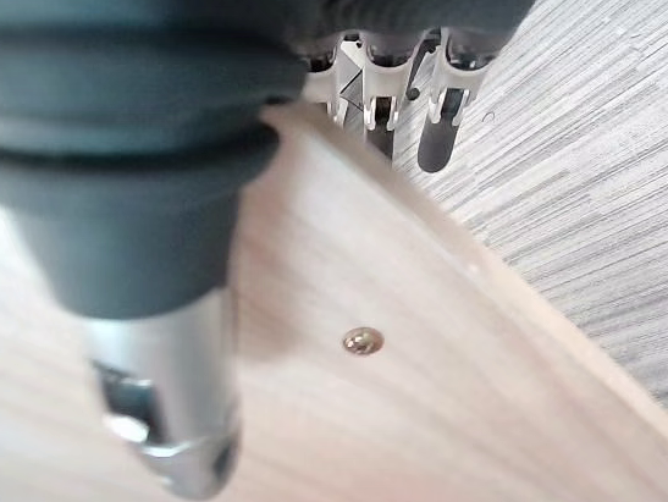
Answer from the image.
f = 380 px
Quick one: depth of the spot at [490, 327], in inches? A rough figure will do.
4 inches
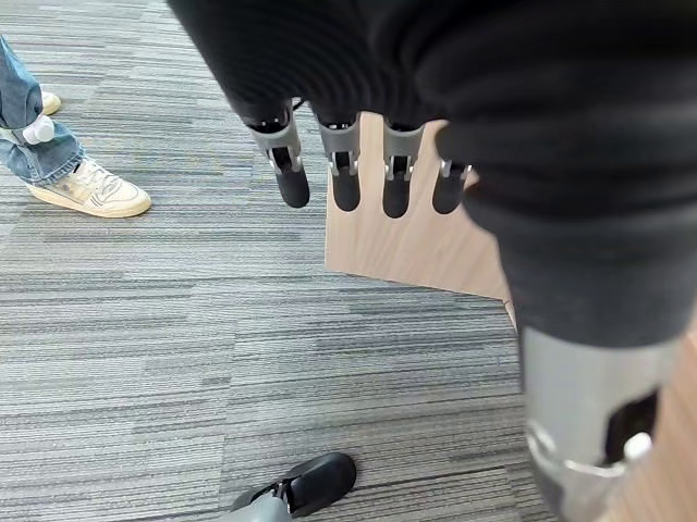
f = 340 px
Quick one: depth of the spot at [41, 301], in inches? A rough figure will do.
24 inches
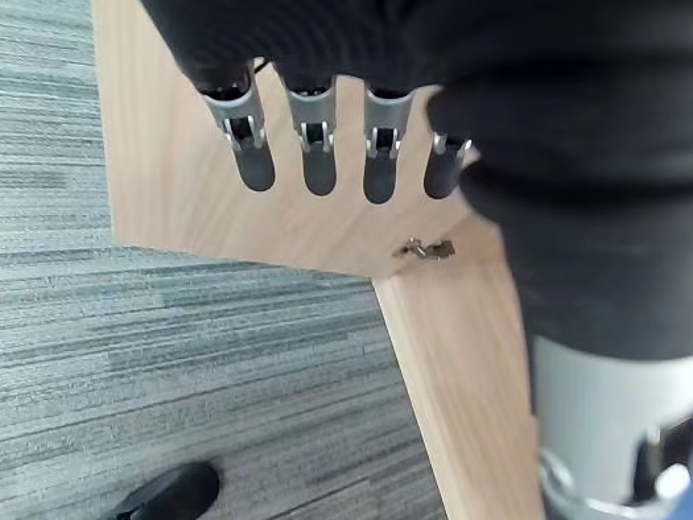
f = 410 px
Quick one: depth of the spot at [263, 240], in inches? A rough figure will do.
22 inches
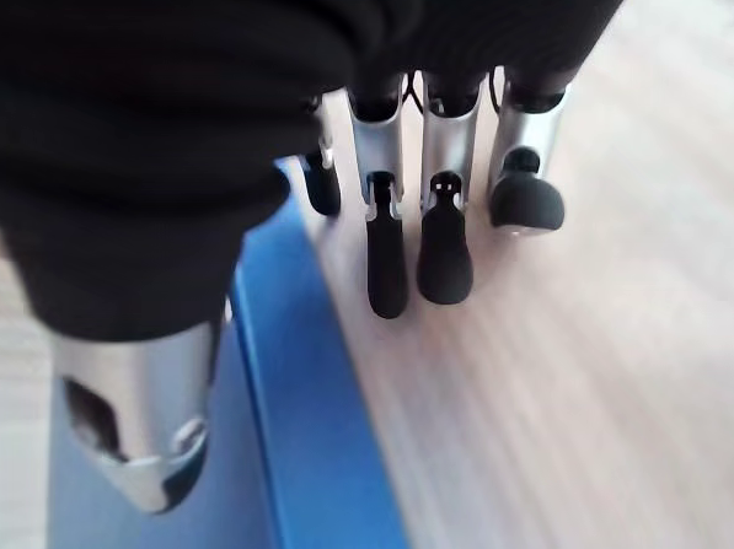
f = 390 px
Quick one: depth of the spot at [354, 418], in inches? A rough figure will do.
6 inches
